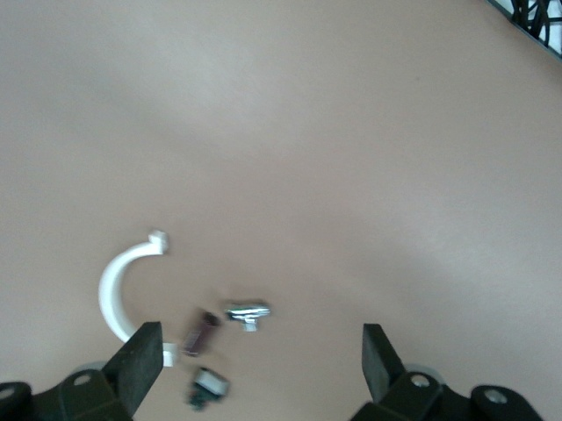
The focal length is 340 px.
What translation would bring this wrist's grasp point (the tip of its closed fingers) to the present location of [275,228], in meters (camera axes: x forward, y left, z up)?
(0.314, 0.002, 0.042)

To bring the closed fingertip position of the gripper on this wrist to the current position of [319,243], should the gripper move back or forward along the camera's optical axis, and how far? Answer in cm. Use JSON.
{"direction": "forward", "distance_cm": 31.4}

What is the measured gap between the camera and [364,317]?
49.3cm

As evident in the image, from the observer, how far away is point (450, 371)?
19.63 inches

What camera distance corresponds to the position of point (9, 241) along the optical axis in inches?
19.94

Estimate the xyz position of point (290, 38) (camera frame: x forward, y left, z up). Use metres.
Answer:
(0.435, -0.008, 0.227)

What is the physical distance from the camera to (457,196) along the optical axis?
0.456 metres

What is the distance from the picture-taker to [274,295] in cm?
49.5

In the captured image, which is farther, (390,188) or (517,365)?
(517,365)

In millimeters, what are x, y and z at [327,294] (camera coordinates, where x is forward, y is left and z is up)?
(490, -64, -115)

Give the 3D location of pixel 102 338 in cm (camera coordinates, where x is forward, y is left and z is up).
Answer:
(52.5, 28.2, -19.3)

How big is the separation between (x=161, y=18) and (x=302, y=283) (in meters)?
0.405

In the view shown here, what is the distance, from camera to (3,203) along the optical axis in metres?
0.497

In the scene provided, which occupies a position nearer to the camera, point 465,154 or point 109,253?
point 465,154

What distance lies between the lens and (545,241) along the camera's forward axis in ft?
1.504

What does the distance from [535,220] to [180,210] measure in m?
0.487

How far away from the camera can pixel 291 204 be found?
1.547 ft

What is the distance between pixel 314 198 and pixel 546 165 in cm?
30.6

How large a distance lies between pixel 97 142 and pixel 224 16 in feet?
0.798

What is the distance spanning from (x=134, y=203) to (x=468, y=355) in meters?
0.532

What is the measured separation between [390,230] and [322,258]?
10.1 cm

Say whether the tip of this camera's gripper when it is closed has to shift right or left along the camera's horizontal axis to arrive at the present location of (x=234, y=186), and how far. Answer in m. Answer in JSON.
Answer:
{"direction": "left", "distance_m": 0.059}

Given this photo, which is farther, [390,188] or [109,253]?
[109,253]

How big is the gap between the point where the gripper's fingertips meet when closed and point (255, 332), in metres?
0.363

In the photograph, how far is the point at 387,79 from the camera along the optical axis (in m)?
0.436
